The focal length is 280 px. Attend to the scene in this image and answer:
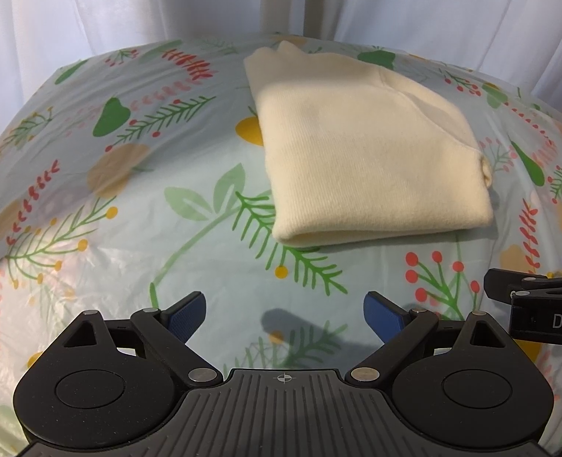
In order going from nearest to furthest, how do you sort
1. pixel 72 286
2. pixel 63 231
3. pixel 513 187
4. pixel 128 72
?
1. pixel 72 286
2. pixel 63 231
3. pixel 513 187
4. pixel 128 72

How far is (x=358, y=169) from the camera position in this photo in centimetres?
19.2

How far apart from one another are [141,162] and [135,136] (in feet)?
0.159

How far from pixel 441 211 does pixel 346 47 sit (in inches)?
13.22

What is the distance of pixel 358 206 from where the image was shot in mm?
182

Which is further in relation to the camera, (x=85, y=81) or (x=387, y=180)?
(x=85, y=81)

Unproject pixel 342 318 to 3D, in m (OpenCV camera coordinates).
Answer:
(0.044, 0.064, 0.186)

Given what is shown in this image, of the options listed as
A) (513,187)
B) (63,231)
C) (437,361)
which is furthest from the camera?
(513,187)

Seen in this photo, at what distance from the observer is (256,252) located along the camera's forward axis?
0.687ft

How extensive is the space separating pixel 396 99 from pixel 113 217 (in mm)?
302

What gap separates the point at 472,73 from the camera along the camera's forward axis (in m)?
0.418

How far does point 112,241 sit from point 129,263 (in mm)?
31

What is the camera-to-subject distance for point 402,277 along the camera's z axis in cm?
19.9

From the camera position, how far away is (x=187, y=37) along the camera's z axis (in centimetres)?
38.1

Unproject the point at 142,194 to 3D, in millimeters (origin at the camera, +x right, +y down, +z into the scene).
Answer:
(-130, -32, 236)

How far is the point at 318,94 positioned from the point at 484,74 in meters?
0.510

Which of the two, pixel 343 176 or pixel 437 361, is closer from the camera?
pixel 437 361

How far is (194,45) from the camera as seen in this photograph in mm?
367

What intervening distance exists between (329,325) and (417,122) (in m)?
0.195

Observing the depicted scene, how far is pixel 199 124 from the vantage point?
0.280 m

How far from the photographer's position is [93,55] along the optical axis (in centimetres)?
40.6

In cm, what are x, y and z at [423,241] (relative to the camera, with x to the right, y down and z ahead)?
(12.2, 1.2, 21.3)

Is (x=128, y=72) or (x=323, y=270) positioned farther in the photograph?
(x=128, y=72)
